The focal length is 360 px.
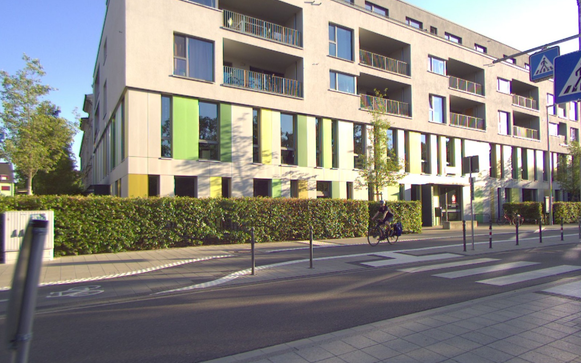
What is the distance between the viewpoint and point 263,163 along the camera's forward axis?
1964cm

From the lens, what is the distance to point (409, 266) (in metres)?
9.03

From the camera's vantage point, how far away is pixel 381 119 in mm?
24647

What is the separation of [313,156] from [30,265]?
15195 millimetres

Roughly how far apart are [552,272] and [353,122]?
17.4m

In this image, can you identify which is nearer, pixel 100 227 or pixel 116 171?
pixel 100 227

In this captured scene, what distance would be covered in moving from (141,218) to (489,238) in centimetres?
1406

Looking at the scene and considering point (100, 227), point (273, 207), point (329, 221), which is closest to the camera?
point (100, 227)

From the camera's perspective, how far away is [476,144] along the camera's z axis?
30900mm

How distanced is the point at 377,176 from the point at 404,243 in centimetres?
738

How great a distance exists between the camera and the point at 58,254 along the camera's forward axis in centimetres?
1071

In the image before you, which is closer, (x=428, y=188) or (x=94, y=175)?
(x=428, y=188)

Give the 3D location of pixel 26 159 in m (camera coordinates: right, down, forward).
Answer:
(-8.61, -0.68, 11.50)

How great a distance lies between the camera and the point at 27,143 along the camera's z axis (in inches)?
464

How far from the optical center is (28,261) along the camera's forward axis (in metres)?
9.91

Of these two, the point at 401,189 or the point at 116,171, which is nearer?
the point at 116,171

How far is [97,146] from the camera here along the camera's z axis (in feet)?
99.7

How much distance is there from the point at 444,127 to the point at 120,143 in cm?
2316

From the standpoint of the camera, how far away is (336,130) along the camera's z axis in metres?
22.6

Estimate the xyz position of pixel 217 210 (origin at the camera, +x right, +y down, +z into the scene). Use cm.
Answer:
(-281, 108, 1368)

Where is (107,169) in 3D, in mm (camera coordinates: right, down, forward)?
(-12183, -769, 23510)

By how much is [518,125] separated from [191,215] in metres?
34.1

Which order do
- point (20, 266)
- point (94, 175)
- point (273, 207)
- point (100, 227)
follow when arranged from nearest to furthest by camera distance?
1. point (20, 266)
2. point (100, 227)
3. point (273, 207)
4. point (94, 175)
